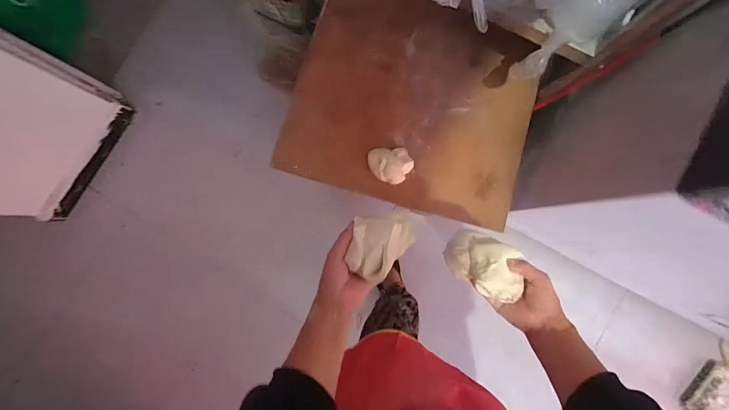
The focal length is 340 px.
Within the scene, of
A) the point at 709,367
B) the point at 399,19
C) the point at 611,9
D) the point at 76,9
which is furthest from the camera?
the point at 76,9

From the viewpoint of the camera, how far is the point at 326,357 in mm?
417

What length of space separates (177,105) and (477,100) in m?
1.204

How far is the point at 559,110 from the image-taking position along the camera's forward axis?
38.23 inches

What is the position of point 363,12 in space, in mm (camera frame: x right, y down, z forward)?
(-3, -516, 904)

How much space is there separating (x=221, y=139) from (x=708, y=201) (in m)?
1.631

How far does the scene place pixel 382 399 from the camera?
1.863 ft

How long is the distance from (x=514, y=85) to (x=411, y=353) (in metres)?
0.698

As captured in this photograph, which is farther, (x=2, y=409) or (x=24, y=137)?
(x=2, y=409)

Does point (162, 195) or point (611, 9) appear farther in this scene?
point (162, 195)

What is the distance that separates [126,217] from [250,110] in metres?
0.729

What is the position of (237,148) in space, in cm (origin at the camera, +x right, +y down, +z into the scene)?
(-61.8, -27.4, 163.8)

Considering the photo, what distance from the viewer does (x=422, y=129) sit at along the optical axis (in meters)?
0.889

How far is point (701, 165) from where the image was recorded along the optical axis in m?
0.380

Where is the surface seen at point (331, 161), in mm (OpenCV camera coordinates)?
(-83, -109, 847)

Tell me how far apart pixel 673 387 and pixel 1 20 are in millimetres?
2383

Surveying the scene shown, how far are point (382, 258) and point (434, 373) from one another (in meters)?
0.287

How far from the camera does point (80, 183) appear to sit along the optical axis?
1194mm

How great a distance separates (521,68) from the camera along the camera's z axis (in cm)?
66.5

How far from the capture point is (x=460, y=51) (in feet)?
2.935

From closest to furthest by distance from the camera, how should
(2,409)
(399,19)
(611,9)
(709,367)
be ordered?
1. (611,9)
2. (399,19)
3. (709,367)
4. (2,409)

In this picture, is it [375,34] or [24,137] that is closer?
[375,34]

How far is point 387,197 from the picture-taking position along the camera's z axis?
2.798 feet
